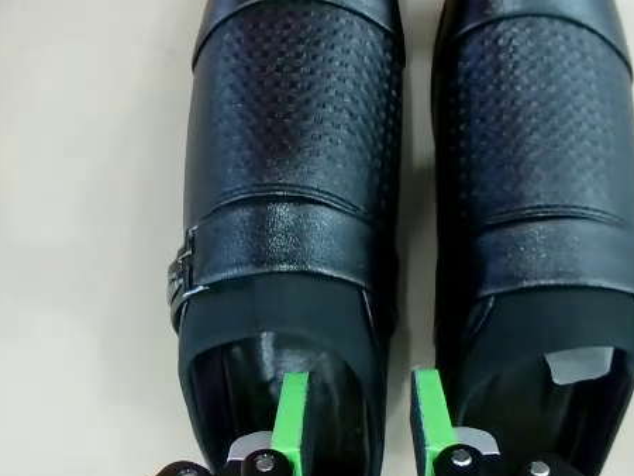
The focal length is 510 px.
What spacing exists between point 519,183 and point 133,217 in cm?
17.7

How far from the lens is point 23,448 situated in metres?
0.287

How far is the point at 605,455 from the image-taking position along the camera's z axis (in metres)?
0.159

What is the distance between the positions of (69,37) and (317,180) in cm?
16.5

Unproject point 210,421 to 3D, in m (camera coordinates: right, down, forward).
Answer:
(-0.033, 0.056, 0.148)

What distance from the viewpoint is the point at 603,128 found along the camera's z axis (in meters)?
0.150

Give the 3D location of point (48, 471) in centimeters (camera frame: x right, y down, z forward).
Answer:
(-18.5, 15.5, 28.9)

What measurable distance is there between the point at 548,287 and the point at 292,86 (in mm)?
100

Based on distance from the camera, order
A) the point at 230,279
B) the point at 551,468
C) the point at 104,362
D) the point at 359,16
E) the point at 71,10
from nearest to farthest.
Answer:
the point at 551,468
the point at 230,279
the point at 359,16
the point at 71,10
the point at 104,362

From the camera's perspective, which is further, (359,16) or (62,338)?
(62,338)

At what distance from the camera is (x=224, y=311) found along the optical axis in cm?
14.4

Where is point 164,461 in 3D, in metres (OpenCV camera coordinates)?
(-0.092, 0.130, 0.272)

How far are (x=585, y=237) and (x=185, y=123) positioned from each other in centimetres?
17.3

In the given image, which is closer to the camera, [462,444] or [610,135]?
[462,444]

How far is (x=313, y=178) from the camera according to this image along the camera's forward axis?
15.2cm

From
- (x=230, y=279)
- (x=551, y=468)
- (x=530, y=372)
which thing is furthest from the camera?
(x=530, y=372)

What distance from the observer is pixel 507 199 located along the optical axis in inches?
5.88

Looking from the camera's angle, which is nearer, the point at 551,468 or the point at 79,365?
the point at 551,468

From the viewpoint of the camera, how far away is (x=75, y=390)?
0.879ft

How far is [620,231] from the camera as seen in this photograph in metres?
0.139

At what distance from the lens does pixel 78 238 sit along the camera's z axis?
245mm

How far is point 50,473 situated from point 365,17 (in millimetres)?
332
